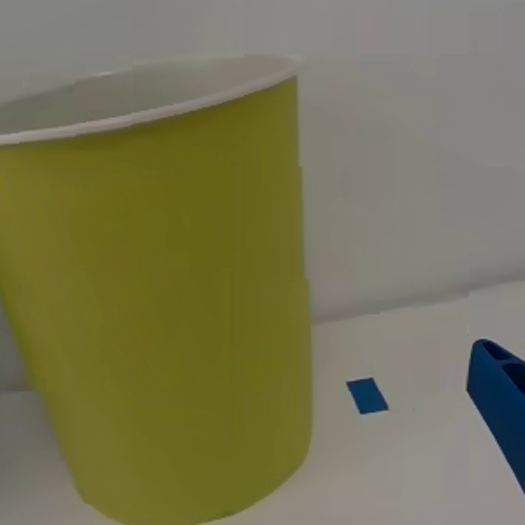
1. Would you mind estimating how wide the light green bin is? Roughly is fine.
16 cm.
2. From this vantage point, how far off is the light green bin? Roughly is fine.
33 cm.
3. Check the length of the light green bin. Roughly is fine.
29 cm.
